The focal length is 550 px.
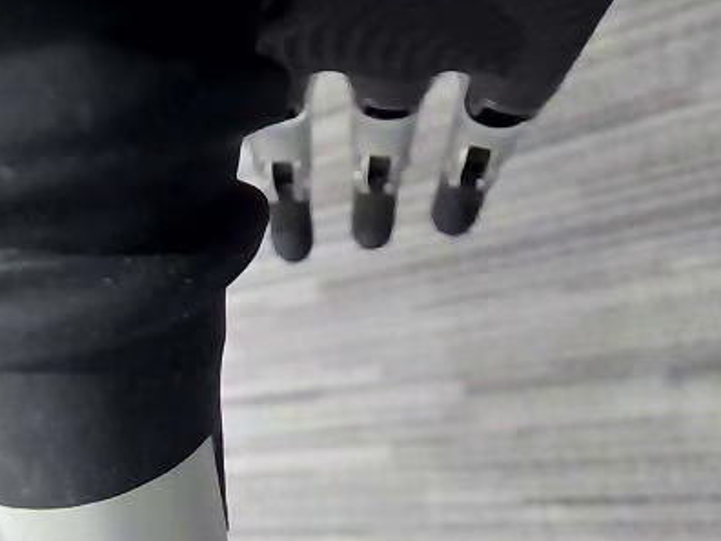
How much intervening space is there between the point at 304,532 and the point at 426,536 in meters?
0.168

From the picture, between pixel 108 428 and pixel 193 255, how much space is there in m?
0.024

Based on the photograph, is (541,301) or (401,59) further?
(541,301)

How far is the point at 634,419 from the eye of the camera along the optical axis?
20.82 inches

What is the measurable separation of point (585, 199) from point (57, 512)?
597 millimetres

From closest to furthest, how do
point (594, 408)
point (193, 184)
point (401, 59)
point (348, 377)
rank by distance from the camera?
point (193, 184)
point (401, 59)
point (594, 408)
point (348, 377)

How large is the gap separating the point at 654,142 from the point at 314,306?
0.433m

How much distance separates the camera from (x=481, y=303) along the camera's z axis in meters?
0.617

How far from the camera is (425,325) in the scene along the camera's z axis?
2.115 feet

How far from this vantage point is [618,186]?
0.571 m

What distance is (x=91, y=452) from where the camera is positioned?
6.3 centimetres

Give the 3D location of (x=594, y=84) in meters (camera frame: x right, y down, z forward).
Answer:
(0.252, -0.198, 0.600)

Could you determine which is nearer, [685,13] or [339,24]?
[339,24]

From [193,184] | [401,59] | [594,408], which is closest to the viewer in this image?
[193,184]

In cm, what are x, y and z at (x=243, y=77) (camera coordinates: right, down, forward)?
(-1.0, -1.6, 4.9)

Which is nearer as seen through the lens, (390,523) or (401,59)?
(401,59)

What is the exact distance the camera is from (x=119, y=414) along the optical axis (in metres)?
0.062

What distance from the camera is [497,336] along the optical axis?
60.4cm

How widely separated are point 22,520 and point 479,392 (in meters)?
0.575

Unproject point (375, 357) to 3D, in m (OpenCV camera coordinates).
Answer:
(0.019, 0.108, 0.668)

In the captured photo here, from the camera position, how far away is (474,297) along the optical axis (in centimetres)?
62.2

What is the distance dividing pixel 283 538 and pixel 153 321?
0.725 m

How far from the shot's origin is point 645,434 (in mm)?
522
